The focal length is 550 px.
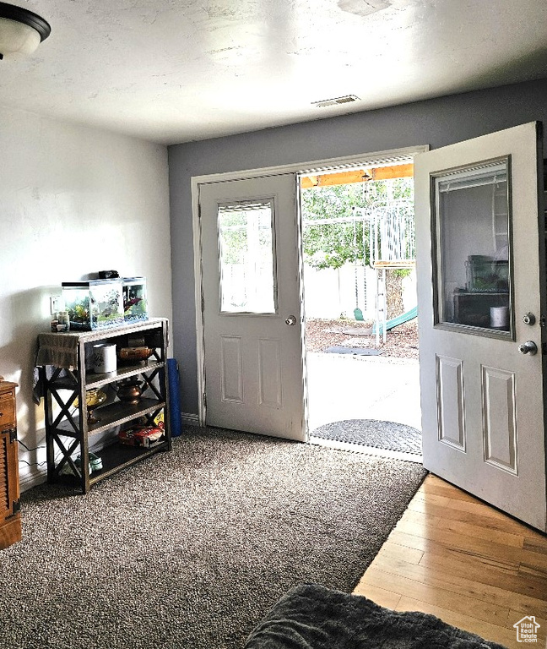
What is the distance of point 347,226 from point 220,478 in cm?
767

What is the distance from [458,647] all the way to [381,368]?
6.30m

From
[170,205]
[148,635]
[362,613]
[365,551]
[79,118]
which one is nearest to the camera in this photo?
[362,613]

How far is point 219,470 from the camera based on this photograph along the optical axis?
12.4ft

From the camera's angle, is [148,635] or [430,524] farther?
[430,524]

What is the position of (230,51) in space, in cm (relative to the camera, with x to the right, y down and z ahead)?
(-20, -129, 259)

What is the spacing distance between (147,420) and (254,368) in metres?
0.94

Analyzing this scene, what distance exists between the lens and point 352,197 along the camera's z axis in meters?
10.6

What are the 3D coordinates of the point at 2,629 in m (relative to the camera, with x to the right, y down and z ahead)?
(-1.07, 1.20, 2.17)

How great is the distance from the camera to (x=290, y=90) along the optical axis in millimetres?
3279

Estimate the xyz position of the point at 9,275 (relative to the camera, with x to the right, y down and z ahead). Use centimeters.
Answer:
(-164, -30, 343)

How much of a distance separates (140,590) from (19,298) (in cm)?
200

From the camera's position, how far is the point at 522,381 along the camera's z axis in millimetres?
2857

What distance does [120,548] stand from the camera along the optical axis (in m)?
2.76

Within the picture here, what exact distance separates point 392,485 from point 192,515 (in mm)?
1244

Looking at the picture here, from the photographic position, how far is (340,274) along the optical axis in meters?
10.3

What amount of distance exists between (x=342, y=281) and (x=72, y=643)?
8.74m

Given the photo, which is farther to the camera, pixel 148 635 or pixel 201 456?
pixel 201 456

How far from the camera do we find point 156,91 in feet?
10.5

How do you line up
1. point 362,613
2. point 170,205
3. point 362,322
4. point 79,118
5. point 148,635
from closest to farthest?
point 362,613 → point 148,635 → point 79,118 → point 170,205 → point 362,322

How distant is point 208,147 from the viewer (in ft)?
14.9

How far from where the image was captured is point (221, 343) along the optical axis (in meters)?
4.64

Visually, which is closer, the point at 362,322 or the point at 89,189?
the point at 89,189
